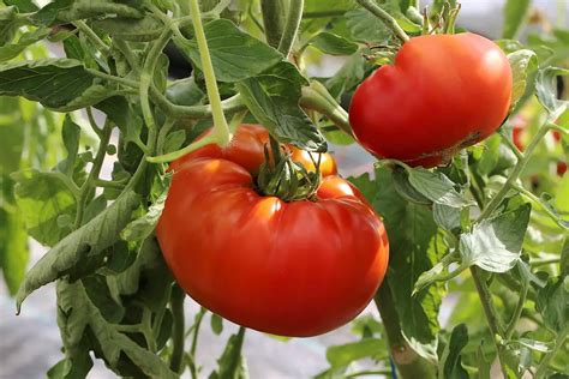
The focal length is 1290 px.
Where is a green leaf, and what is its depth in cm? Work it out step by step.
Position in the image: (408, 254)
Edges: (385, 168), (432, 346)
Span in pixels = √((432 − 385)² + (346 − 168)²) = 184 px
Actual span ≈ 9.1 cm
Distance = focal length × actual span / span in pixels = 1290 × 9.1 / 184 = 63.8 cm
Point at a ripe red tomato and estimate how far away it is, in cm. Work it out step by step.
Position in the image: (269, 246)
Edges: (166, 205), (377, 287)
Span in pixels = √((377 − 166)² + (287 − 205)²) = 226 px
Actual span ≈ 9.4 cm
Distance = focal length × actual span / span in pixels = 1290 × 9.4 / 226 = 53.7 cm
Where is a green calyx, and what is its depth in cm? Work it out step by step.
Position in the image: (287, 176)
Edges: (263, 163), (315, 193)
Span in pixels = √((315 − 263)² + (193 − 163)²) = 60 px
Actual span ≈ 2.7 cm
Distance = focal length × actual span / span in pixels = 1290 × 2.7 / 60 = 58.1 cm
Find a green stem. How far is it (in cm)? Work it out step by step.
Position in the image: (93, 173)
Edges: (75, 228), (109, 121)
Span in pixels = √((109 − 75)² + (228 − 121)²) = 112 px
Actual span ≈ 5.0 cm
Distance = focal length × actual span / span in pixels = 1290 × 5.0 / 112 = 57.6 cm
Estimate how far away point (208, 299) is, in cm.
54.0
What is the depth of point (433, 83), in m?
0.52
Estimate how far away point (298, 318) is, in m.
0.54
